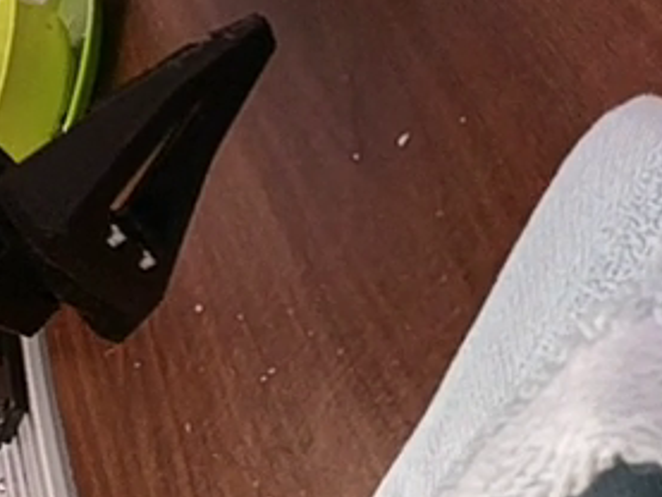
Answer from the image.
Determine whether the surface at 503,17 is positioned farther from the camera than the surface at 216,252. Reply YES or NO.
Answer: NO
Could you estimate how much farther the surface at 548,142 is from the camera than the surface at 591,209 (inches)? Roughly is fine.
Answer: approximately 2 inches
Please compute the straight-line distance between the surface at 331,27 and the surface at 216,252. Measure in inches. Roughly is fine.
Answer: approximately 4 inches
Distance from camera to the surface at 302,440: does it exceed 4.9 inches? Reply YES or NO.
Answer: YES
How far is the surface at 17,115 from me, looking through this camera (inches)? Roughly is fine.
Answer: approximately 17 inches
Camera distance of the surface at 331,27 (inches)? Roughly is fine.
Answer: approximately 11 inches
